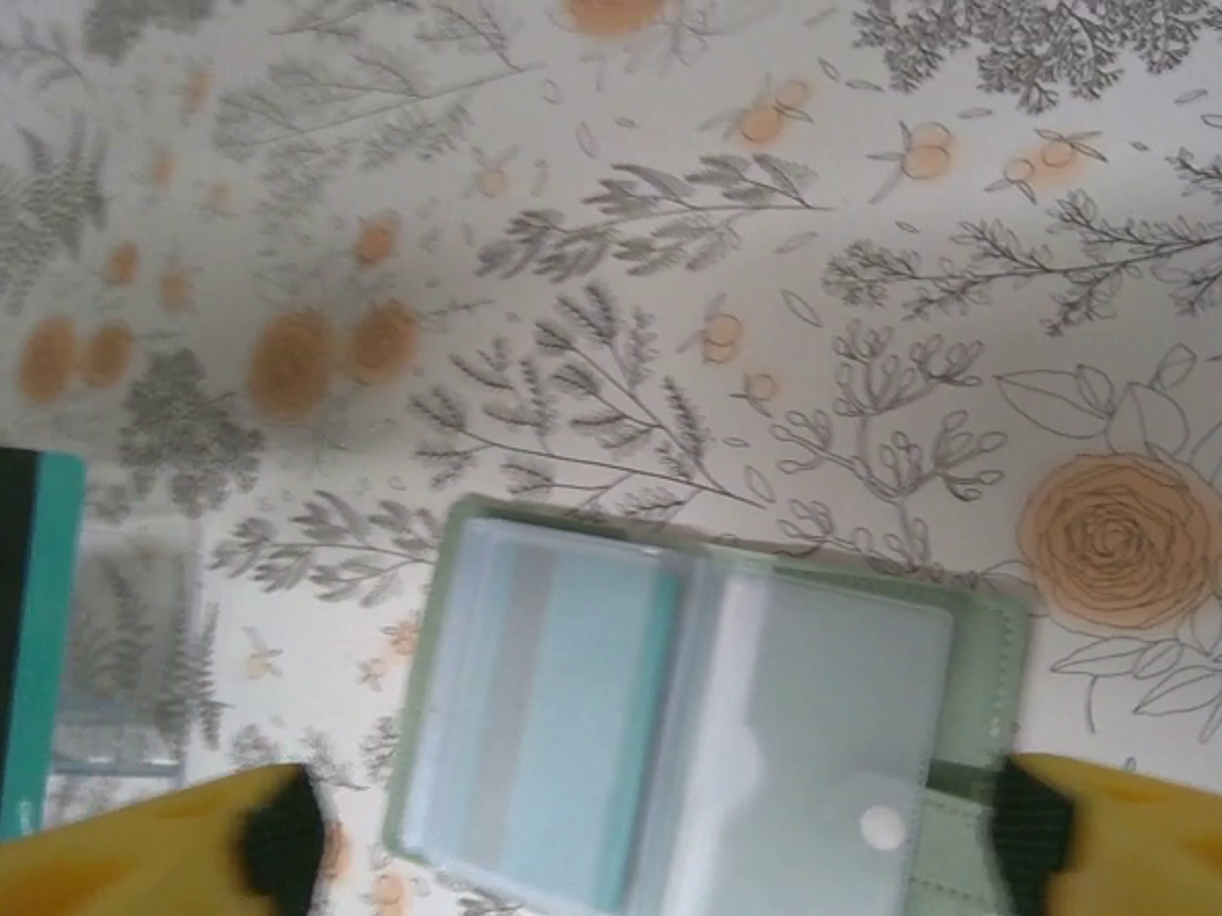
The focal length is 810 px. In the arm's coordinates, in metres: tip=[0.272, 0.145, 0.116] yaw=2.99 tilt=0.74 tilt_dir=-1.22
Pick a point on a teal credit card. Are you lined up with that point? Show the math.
Teal credit card: pixel (35, 504)
Spot straight below the gripper: (831, 724)
Offset right in the picture ≈ -0.093 m
Offset up in the picture ≈ 0.039 m
Picture right, in the arm's axes = (cos(yaw), sin(yaw)) = (cos(2.99), sin(2.99)) = (-0.989, 0.151)
Picture up, in the arm's axes = (-sin(yaw), cos(yaw)) = (-0.151, -0.989)
Move = offset right × picture right + offset up × picture up = -0.093 × (-0.989, 0.151) + 0.039 × (-0.151, -0.989) = (0.086, -0.053) m
Target = tip + move = (0.272, 0.145) + (0.086, -0.053) = (0.358, 0.092) m
Distance to move = √(0.086² + (-0.053)²) = 0.101 m
Lined up (within 0.02 m)? 0.101 ≥ 0.02, so no
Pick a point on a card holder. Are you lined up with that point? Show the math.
Card holder: pixel (670, 740)
Spot straight below the gripper: (831, 724)
Offset right in the picture ≈ -0.041 m
Offset up in the picture ≈ -0.005 m
Picture right, in the arm's axes = (cos(yaw), sin(yaw)) = (cos(2.99), sin(2.99)) = (-0.989, 0.151)
Picture up, in the arm's axes = (-sin(yaw), cos(yaw)) = (-0.151, -0.989)
Move = offset right × picture right + offset up × picture up = -0.041 × (-0.989, 0.151) + (-0.005) × (-0.151, -0.989) = (0.041, -0.001) m
Target = tip + move = (0.272, 0.145) + (0.041, -0.001) = (0.313, 0.144) m
Distance to move = √(0.041² + (-0.001)²) = 0.041 m
Lined up (within 0.02 m)? 0.041 ≥ 0.02, so no
